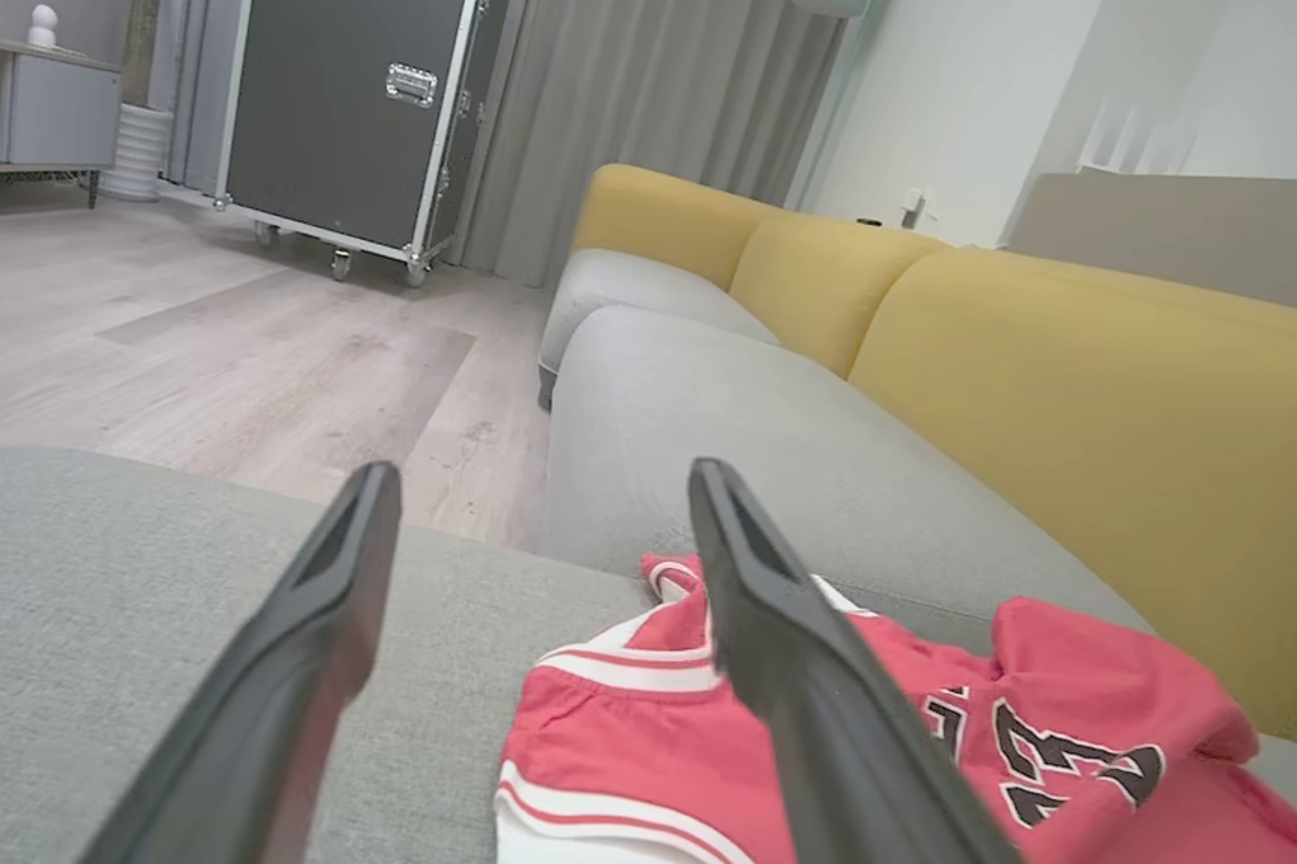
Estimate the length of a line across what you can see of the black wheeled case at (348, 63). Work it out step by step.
Physical size ~ 68.9 cm
Opposite edges: (242, 40), (455, 87)
Apparent size = sqrt((455 - 242)**2 + (87 - 40)**2) = 218 px
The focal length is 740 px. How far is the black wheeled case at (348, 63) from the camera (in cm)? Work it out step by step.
Depth = focal length * physical size / apparent size = 740 * 68.9 / 218 = 233.9 cm
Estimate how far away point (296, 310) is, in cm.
209.2
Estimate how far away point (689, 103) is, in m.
3.39
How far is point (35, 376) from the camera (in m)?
1.27
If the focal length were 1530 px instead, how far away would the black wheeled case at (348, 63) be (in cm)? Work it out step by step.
Depth = focal length * physical size / apparent size = 1530 * 68.9 / 218 = 483.6 cm
